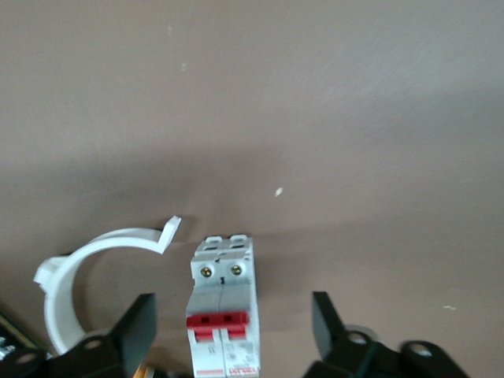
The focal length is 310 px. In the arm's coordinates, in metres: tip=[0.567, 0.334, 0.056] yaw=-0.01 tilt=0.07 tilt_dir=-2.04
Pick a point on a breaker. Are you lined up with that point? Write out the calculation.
Breaker: at (223, 311)
Where the gripper would land: (233, 301)
Offset right in the picture ≈ -0.005 m
Offset up in the picture ≈ -0.001 m
Picture right, in the arm's axes = (cos(yaw), sin(yaw)) = (cos(-0.01), sin(-0.01)) = (1.000, -0.010)
Picture up, in the arm's axes = (-sin(yaw), cos(yaw)) = (0.010, 1.000)
Move = offset right * picture right + offset up * picture up = -0.005 * (1.000, -0.010) + (-0.001) * (0.010, 1.000) = (-0.005, -0.001) m
New position = tip + move = (0.567, 0.334) + (-0.005, -0.001) = (0.562, 0.333) m
Distance to move = sqrt((-0.005)^2 + (-0.001)^2) = 0.005 m
Lined up (within 0.02 m)? 0.005 < 0.02, so yes
